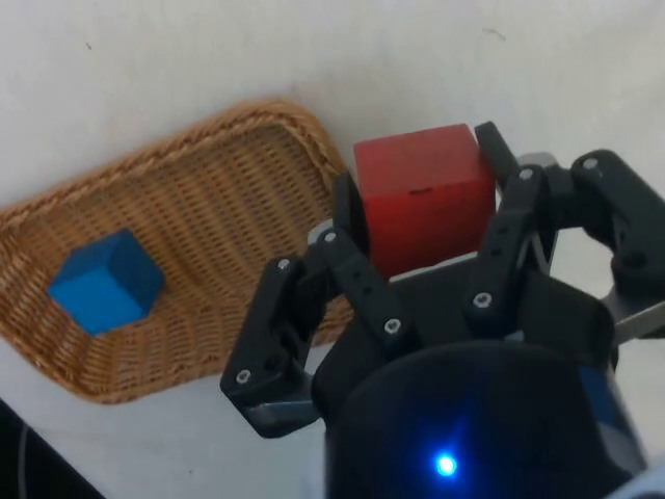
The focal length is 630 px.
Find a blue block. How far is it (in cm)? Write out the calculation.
Pixel: (107, 285)
Opposite edges: (70, 314), (147, 254)
Apparent span = √((147 - 70)² + (314 - 254)²) = 98 px
Actual span ≈ 6.7 cm
Distance = focal length · actual span / apparent span = 630 · 6.7 / 98 = 43.1 cm
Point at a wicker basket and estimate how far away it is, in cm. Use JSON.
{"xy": [230, 194], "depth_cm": 44.9}
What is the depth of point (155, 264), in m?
0.482
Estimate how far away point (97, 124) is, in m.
0.437
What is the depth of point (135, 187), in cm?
45.1
